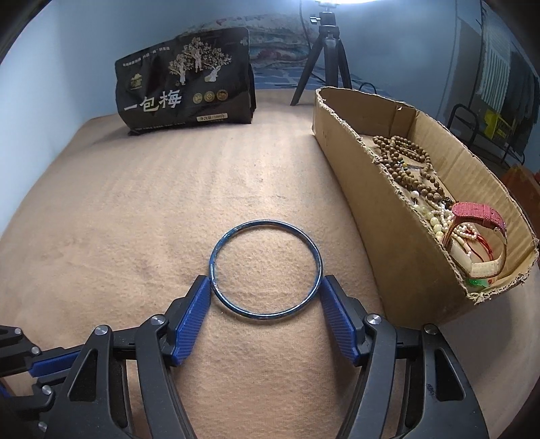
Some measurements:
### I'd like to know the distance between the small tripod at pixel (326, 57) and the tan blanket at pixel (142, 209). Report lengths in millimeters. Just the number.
315

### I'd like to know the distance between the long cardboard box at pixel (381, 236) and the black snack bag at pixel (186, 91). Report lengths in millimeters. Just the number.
309

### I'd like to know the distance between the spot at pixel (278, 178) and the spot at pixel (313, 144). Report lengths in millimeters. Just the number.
84

